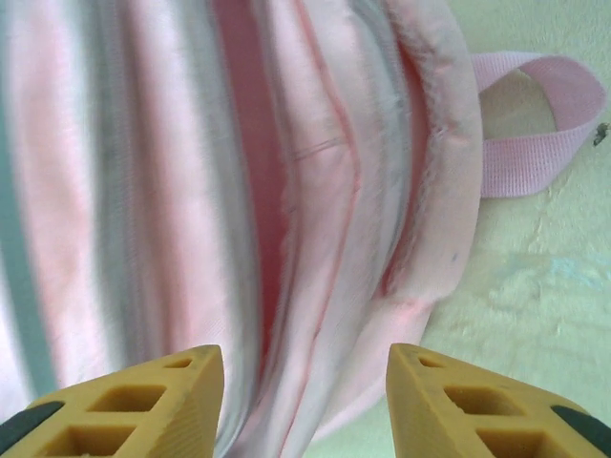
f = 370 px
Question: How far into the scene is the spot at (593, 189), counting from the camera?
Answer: Around 0.147 m.

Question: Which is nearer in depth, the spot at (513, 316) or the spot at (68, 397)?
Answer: The spot at (68, 397) is nearer the lens.

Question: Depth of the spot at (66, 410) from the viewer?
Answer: The camera is 0.062 m from the spot at (66, 410).

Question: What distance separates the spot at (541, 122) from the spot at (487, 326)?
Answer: Just about 0.091 m.

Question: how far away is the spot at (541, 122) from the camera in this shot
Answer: The spot at (541, 122) sits about 0.158 m away.

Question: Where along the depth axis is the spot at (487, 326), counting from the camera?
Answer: It's 0.161 m away.

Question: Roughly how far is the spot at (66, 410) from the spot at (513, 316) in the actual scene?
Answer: My estimate is 0.159 m.

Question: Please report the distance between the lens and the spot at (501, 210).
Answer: It's roughly 0.163 m from the lens.

